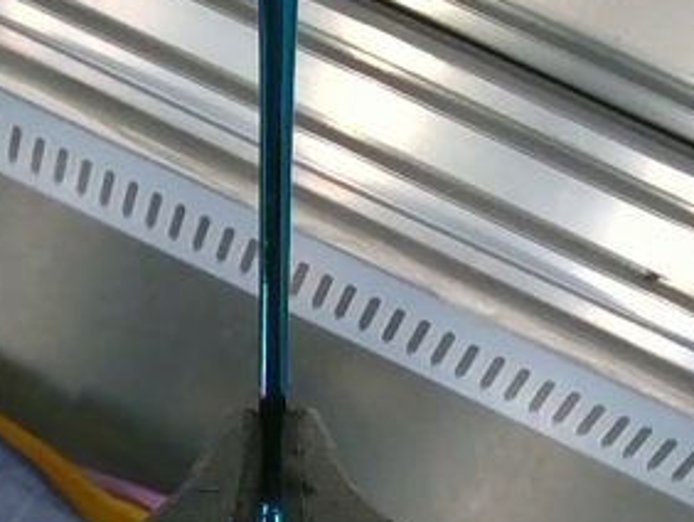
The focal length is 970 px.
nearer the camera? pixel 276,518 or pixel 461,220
pixel 276,518
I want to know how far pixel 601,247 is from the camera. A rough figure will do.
14 in
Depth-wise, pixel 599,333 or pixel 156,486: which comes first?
pixel 599,333
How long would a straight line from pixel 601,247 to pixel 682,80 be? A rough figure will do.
3 in
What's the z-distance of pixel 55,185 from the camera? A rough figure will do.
16 in
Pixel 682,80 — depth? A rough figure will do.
13 in
